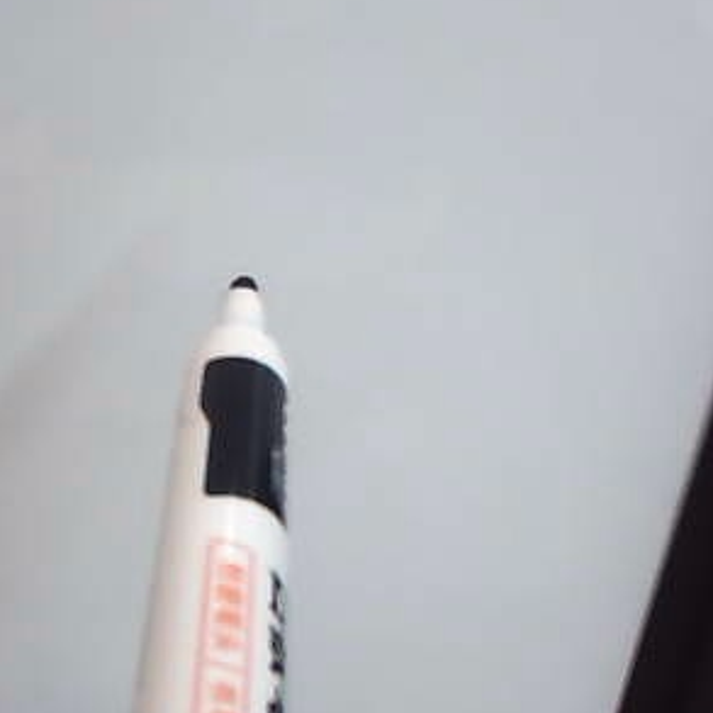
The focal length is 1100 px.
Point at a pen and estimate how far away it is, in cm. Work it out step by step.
Location: (232, 585)
Endpoints: (150, 625), (284, 634)
Apparent size = sqrt((284 - 150)**2 + (634 - 625)**2) = 134 px
True size ~ 1.4 cm
Distance = focal length * true size / apparent size = 1100 * 1.4 / 134 = 11.5 cm
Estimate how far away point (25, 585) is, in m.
0.363
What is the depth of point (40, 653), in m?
0.378
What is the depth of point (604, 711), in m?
0.369
